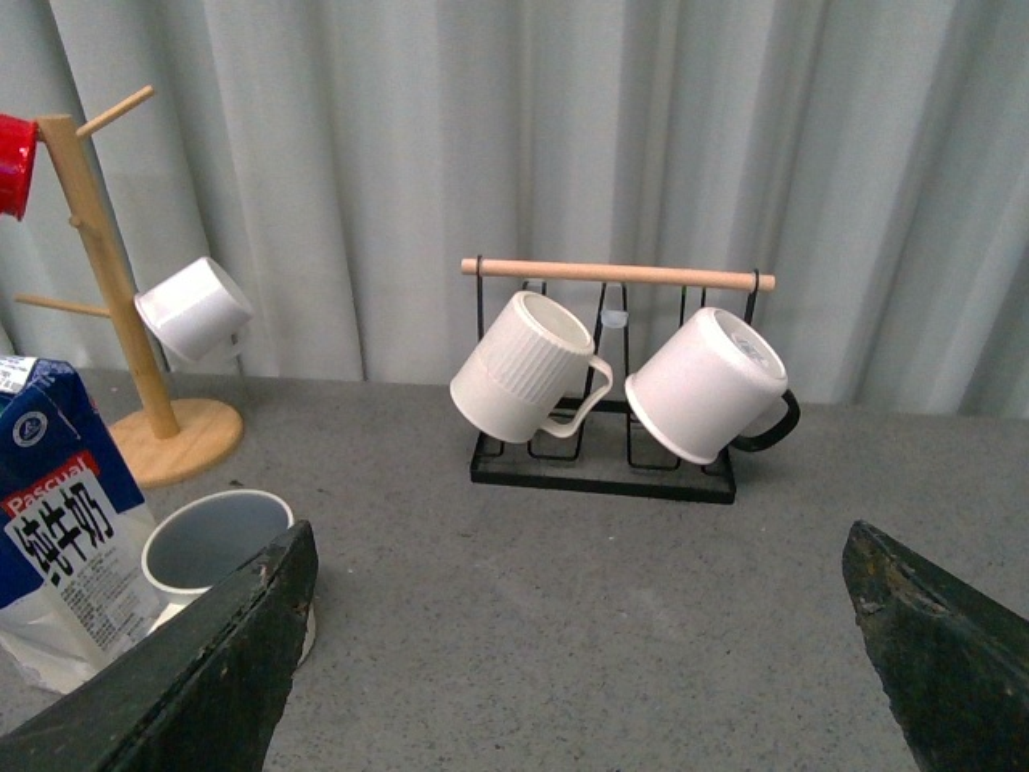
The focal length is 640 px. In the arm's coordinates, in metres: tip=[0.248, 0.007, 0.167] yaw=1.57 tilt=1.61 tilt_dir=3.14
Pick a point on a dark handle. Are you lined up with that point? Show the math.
Dark handle: pixel (762, 441)
Where the gripper would land if lowered straight down: below the picture
Error right in the picture ≈ 0.183 m
Error up in the picture ≈ 0.353 m
Picture right, in the arm's axes = (cos(yaw), sin(yaw)) = (cos(1.57), sin(1.57)) = (0.001, 1.000)
Picture up, in the arm's axes = (-sin(yaw), cos(yaw)) = (-1.000, 0.001)
Move = error right × picture right + error up × picture up = 0.183 × (0.001, 1.000) + 0.353 × (-1.000, 0.001) = (-0.353, 0.183) m
Goal = tip + move = (0.248, 0.007) + (-0.353, 0.183) = (-0.105, 0.190) m
Length of the move = √((-0.353)² + 0.183²) = 0.398 m
Lined up (within 0.02 m)? 0.398 ≥ 0.02, so no
